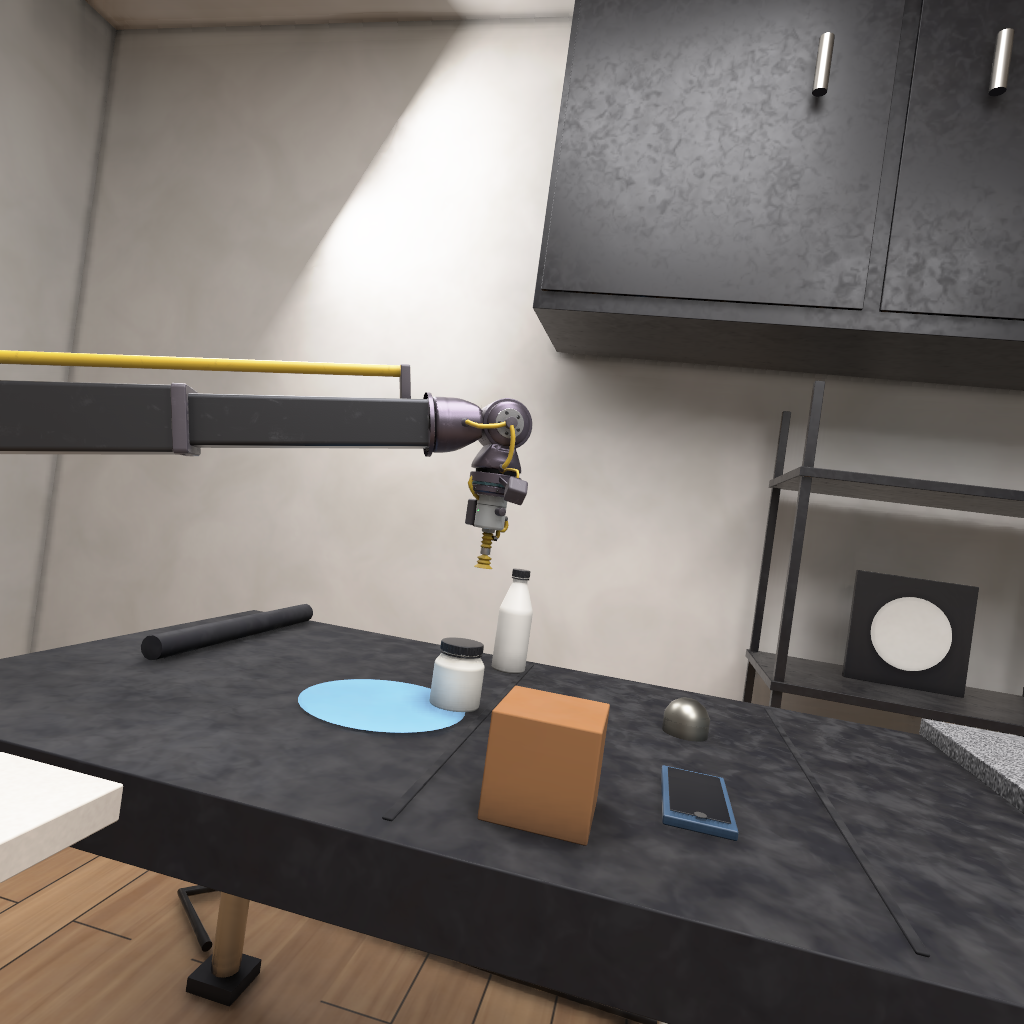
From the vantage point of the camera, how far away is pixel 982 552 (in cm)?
201.5

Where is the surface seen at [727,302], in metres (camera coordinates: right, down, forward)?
(0.572, -0.556, 1.744)

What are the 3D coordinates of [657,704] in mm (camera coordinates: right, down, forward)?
(238, 315, 1075)

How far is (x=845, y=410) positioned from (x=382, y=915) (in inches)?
81.60

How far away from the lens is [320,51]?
8.369 ft

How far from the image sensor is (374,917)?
53.5cm

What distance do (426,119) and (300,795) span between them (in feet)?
8.31

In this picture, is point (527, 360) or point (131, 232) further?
point (131, 232)

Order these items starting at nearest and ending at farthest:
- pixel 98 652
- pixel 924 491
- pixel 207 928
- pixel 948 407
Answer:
pixel 98 652 → pixel 207 928 → pixel 924 491 → pixel 948 407

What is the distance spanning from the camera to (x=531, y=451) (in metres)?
2.33

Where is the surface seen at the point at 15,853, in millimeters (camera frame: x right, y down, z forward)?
(-320, 220, 423)

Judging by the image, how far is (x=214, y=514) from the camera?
8.493 ft

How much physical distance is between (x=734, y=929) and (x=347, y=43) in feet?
9.99

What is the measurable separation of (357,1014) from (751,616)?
153.0cm

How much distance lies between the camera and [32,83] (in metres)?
2.45

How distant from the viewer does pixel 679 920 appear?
0.48 metres

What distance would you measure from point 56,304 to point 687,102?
2.50 metres

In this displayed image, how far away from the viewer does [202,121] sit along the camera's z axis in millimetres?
2655

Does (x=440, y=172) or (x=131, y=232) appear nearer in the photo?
(x=440, y=172)

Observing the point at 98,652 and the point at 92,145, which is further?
the point at 92,145

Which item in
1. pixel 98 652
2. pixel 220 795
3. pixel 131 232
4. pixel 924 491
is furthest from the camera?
pixel 131 232

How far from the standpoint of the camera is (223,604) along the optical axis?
2.57 meters

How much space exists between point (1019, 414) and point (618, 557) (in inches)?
50.85
